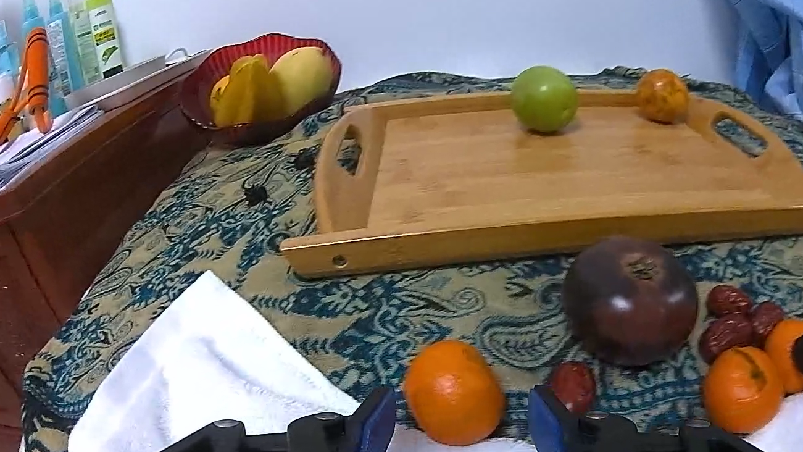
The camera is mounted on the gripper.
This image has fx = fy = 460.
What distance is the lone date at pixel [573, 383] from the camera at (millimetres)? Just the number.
187

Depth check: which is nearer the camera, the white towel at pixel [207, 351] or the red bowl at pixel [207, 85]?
white towel

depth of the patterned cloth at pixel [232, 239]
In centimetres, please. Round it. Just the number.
31

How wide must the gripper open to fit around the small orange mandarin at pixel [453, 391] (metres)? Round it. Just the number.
0.03

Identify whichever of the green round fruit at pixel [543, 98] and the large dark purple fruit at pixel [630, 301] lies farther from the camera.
green round fruit

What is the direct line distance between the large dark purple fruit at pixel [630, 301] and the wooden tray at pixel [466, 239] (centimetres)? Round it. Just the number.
10

